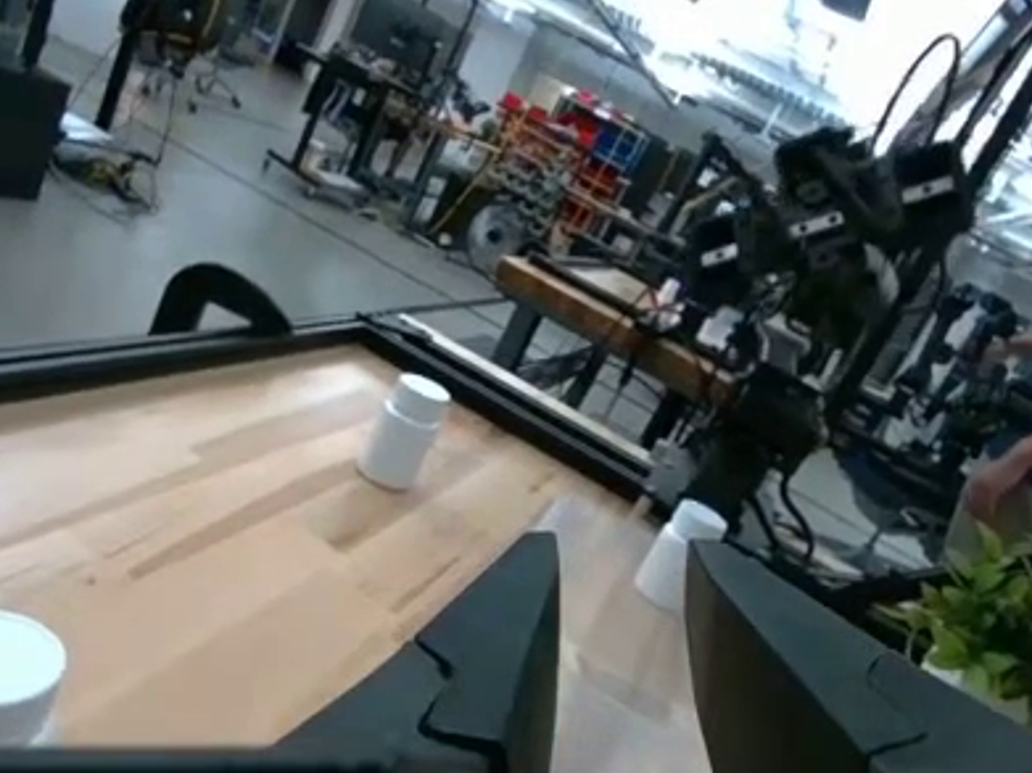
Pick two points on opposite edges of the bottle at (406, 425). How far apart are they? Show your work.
Actual span ≈ 7.9 cm
Endpoints: (380, 483), (428, 380)
Span in the image = √((428 - 380)² + (483 - 380)²) = 114 px
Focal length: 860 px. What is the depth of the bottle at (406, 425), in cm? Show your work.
Distance from the camera = focal length × actual span / span in the image = 860 × 7.9 / 114 = 59.6 cm
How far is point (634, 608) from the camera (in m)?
0.613
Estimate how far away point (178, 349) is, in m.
0.607
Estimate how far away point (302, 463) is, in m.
0.576
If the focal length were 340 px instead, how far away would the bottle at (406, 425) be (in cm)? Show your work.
Distance from the camera = focal length × actual span / span in the image = 340 × 7.9 / 114 = 23.6 cm
